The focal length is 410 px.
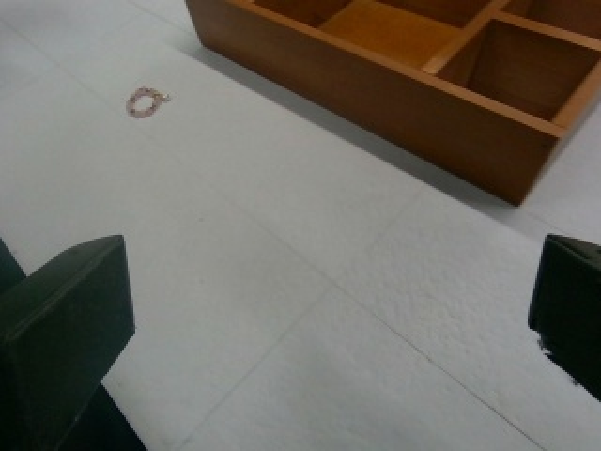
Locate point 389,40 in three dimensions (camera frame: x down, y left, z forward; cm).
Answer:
(-13.1, -6.3, 29.0)

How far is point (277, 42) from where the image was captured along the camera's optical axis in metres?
0.25

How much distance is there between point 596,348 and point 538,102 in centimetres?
19.0

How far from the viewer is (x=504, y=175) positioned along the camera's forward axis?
20.0cm

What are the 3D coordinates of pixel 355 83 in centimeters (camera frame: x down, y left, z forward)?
(-7.9, -3.1, 22.7)

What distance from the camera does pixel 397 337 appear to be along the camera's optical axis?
0.18 meters

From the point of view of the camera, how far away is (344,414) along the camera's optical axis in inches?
6.68

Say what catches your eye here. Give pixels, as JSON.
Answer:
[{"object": "ring", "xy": [145, 102]}]

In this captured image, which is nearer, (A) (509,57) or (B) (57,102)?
(A) (509,57)

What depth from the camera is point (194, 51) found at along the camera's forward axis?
1.045ft

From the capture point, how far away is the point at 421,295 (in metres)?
0.19

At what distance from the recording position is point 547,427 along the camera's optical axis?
15.8cm

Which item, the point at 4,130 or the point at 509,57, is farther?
the point at 4,130

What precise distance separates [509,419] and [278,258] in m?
0.12

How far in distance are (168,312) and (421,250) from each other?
0.13m

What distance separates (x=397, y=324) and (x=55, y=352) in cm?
15.0

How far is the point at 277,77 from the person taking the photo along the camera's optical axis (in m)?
0.28

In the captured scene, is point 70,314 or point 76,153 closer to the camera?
point 70,314
